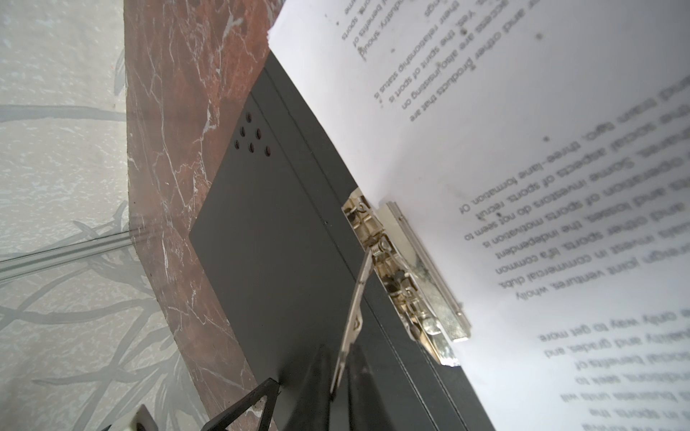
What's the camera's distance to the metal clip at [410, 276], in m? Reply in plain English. The metal clip at [410, 276] is at a depth of 0.126 meters.
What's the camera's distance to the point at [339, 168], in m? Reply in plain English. The point at [339, 168] is at a depth of 0.142 meters.
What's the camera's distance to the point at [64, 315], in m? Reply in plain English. The point at [64, 315] is at a depth of 0.557 meters.
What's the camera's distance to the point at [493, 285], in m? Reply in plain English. The point at [493, 285] is at a depth of 0.103 meters.
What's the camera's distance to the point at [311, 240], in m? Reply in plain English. The point at [311, 240] is at a depth of 0.174 meters.
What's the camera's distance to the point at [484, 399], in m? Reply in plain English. The point at [484, 399] is at a depth of 0.117 meters.
